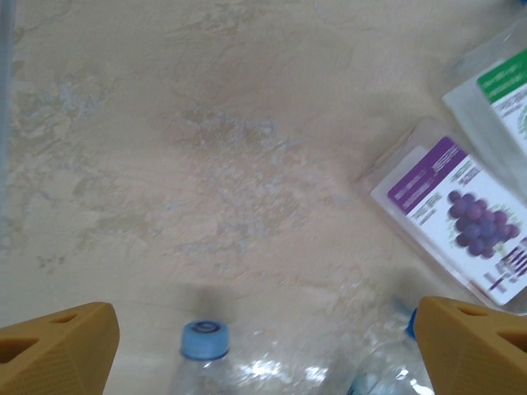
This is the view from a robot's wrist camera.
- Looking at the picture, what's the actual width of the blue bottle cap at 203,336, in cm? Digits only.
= 3.1
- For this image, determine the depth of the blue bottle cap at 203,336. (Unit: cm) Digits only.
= 20.2
